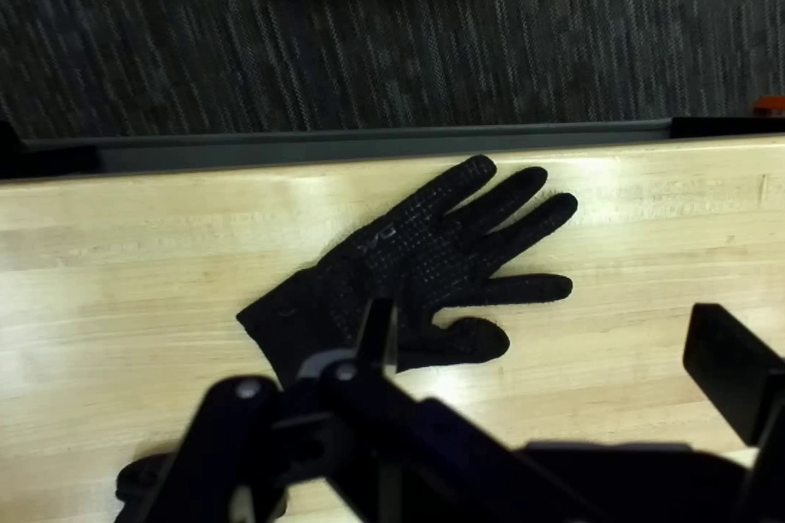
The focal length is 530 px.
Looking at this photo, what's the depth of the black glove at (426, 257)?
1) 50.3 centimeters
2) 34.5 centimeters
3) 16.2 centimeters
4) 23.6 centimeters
2

